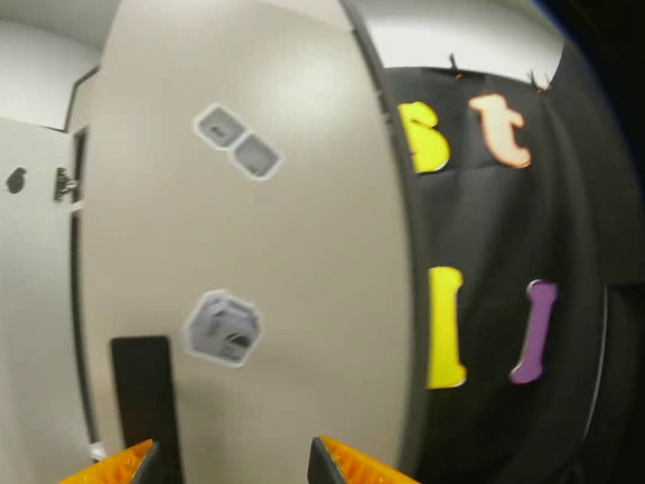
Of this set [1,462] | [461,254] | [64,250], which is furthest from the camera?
[461,254]

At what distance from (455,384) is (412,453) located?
1.637 ft

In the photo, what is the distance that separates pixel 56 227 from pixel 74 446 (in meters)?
0.40

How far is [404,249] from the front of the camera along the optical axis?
31.0 cm

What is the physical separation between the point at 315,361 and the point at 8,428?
430mm

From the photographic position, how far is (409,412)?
283mm

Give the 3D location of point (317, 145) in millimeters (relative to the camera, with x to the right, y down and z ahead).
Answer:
(0, -99, 312)

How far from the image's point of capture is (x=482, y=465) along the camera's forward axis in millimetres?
653

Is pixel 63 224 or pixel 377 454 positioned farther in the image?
pixel 63 224

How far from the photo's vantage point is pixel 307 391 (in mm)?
267

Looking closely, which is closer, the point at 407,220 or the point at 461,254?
the point at 407,220

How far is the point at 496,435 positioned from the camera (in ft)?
2.19

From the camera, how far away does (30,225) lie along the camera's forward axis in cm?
37.7

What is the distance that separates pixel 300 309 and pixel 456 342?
58.1 centimetres

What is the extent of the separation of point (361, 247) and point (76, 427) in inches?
19.95

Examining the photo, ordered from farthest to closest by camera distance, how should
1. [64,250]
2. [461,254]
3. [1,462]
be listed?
[461,254]
[64,250]
[1,462]

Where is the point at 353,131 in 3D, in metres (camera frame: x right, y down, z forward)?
(0.034, -0.118, 0.322)

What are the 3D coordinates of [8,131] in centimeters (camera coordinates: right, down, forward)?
(-42.7, -22.2, 34.7)

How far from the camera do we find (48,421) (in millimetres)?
329

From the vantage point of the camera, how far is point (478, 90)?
88.9 centimetres

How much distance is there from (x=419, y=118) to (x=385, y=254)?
2.482ft

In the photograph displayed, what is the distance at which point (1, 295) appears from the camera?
1.037 ft

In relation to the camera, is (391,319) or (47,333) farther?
(47,333)
